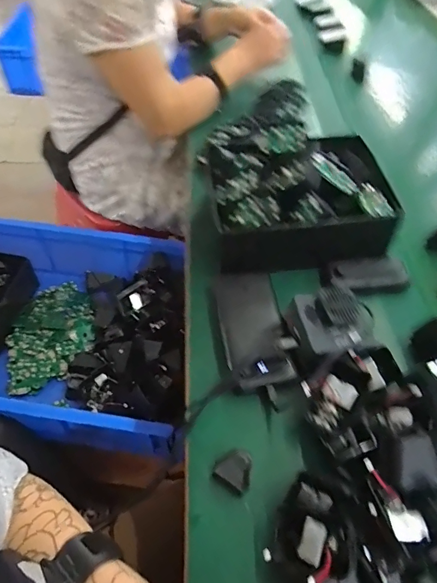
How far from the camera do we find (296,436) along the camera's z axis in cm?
42.3

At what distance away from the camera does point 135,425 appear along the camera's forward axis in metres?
0.610

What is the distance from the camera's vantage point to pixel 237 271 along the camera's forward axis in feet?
1.770

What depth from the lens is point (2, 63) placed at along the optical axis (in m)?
1.219

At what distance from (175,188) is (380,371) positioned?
647 mm

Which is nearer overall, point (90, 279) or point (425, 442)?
point (425, 442)

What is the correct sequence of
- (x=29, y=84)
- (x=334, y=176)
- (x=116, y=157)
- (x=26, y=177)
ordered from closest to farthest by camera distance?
(x=334, y=176) < (x=116, y=157) < (x=29, y=84) < (x=26, y=177)

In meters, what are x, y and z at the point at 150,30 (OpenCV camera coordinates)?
(-0.112, -0.431, 0.684)

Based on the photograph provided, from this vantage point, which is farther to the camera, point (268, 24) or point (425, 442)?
point (268, 24)

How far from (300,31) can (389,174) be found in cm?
54.8

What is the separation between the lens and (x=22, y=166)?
187.1 cm

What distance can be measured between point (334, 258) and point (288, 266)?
0.202ft

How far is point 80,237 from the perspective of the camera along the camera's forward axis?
869 mm

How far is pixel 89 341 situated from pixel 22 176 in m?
1.347

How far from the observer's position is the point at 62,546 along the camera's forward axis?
0.984 feet

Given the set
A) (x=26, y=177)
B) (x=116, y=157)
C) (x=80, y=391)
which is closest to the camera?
(x=80, y=391)

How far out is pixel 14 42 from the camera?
1277 millimetres

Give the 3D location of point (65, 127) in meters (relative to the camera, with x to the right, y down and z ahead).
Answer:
(-0.314, -0.337, 0.850)

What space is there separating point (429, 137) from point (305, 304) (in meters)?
1.378

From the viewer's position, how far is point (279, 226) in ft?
1.657

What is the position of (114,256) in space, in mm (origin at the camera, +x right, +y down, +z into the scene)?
(-222, -75, 884)

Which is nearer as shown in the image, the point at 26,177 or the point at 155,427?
the point at 155,427

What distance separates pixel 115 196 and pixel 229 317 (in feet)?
1.823
